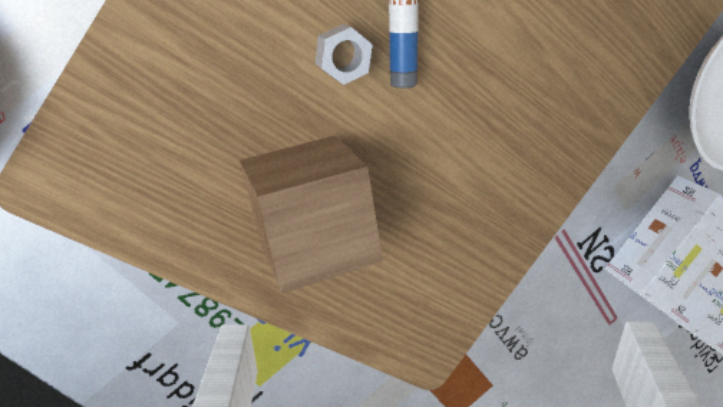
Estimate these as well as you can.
Operator: Tell me the distance between the camera and the marker at pixel <403, 19>. In inches, please. Answer in a sentence.
Robot: The marker at pixel <403, 19> has a depth from the camera of 12.7 in.
Operator: Distance between the nut at pixel <357, 60> and the marker at pixel <403, 19> please
In inches, please. Answer in a sentence.
Robot: The real-world distance between the nut at pixel <357, 60> and the marker at pixel <403, 19> is approximately 1.3 in.
Operator: Depth reading at the nut at pixel <357, 60>? In inches, please. Answer in a sentence.
Robot: The z-distance from the camera to the nut at pixel <357, 60> is 13.0 in.
Operator: Find the distance between the cube at pixel <313, 211> and the camera. In inches, please. Answer in a sentence.
Robot: The distance from the camera to the cube at pixel <313, 211> is 11.9 in.
